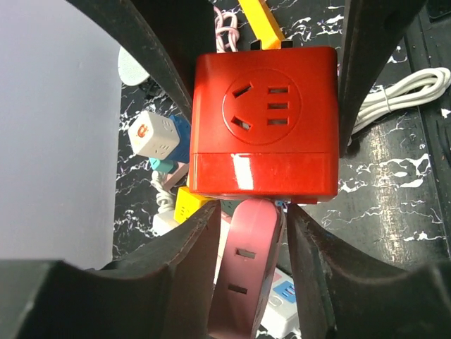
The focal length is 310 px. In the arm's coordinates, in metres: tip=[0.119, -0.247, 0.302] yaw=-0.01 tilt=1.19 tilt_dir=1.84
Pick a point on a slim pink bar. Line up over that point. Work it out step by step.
Slim pink bar: pixel (250, 254)
Going straight down, the gripper lands at: (251, 208)
Error right in the image: about 0.020 m
Error up in the image: about -0.020 m
Image right, in the arm's axes = (cos(yaw), sin(yaw)) = (cos(-0.01), sin(-0.01)) = (1.000, -0.010)
Image up, in the arm's axes = (-sin(yaw), cos(yaw)) = (0.010, 1.000)
Move = error right * image right + error up * image up = 0.020 * (1.000, -0.010) + (-0.020) * (0.010, 1.000) = (0.020, -0.020) m
Goal = tip + move = (0.119, -0.247) + (0.020, -0.020) = (0.139, -0.267) m
Distance to move = sqrt(0.020^2 + (-0.020)^2) = 0.028 m
Lined up already (within 0.02 m)? 0.028 >= 0.02, so no
